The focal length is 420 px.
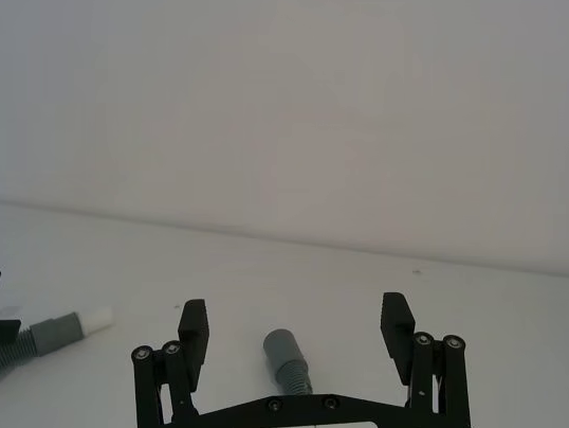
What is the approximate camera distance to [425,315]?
17.31 inches

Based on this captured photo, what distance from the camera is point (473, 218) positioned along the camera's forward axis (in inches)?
20.23

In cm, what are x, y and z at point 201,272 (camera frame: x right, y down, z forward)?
(-9.7, 6.9, 48.4)

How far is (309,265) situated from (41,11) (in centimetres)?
42.5

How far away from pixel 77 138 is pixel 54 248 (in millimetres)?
147

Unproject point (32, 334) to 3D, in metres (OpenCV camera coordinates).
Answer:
(-0.220, 0.105, 0.354)

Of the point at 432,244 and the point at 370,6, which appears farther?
the point at 432,244

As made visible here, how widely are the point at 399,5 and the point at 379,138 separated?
137 millimetres

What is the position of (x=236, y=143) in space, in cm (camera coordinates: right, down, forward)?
(-5.9, -8.7, 51.5)

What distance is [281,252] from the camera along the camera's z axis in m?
0.523

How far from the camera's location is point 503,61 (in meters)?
0.422

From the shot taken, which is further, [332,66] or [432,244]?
[432,244]

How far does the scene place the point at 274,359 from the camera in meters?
0.331

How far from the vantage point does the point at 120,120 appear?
1.715 feet

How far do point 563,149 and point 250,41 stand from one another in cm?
36.2

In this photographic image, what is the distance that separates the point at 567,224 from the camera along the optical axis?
49.9 cm

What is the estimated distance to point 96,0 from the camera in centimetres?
45.5

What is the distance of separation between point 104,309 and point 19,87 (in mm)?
317

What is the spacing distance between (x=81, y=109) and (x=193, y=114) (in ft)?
0.483

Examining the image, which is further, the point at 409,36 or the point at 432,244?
the point at 432,244

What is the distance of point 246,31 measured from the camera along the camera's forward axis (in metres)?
0.446
